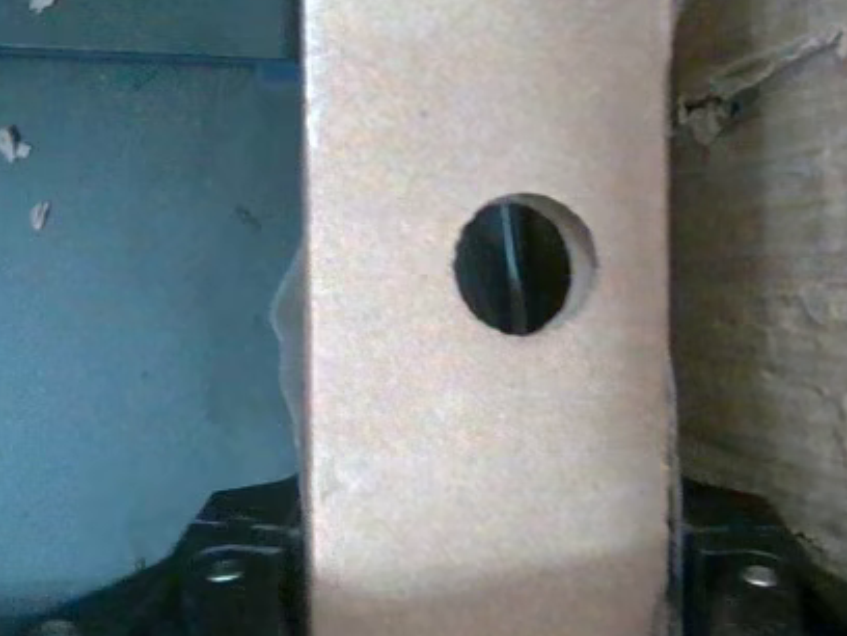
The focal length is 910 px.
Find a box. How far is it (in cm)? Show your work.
Position in the image: (482, 447)
Edges: (309, 398), (674, 391)
Size in the image = √((674 - 309)² + (398 - 391)²) = 365 px
Real size ≈ 4.9 cm
Distance = focal length × real size / size in the image = 910 × 4.9 / 365 = 12.2 cm
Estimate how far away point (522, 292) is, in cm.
12.3
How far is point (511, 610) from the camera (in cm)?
12.2
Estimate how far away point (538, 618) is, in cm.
12.2
